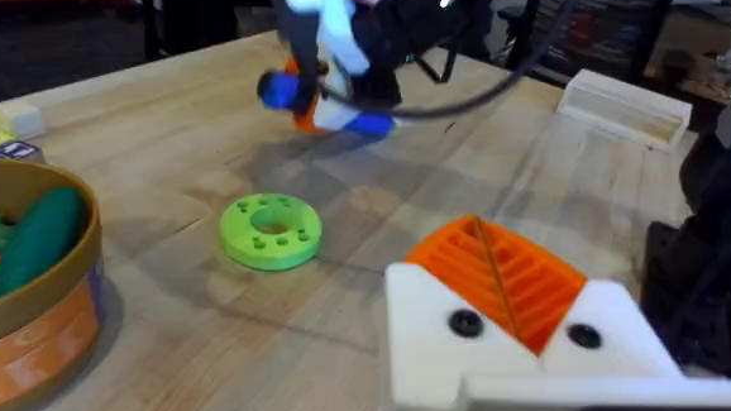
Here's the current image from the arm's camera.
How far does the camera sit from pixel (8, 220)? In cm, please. Measured from the camera, pixel (8, 220) is 30.8 cm away.
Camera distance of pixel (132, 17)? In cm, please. Seen from the camera, pixel (132, 17) lies at a depth of 331.7 cm.
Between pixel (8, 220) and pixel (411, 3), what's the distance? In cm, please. The actual distance between pixel (8, 220) and pixel (411, 3) is close to 34.0 cm.
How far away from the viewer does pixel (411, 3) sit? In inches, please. Pixel (411, 3) lies at roughly 15.2 in from the camera.
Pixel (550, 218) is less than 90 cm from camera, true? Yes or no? yes
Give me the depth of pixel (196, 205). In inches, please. From the lens, pixel (196, 205) is about 17.4 in away.
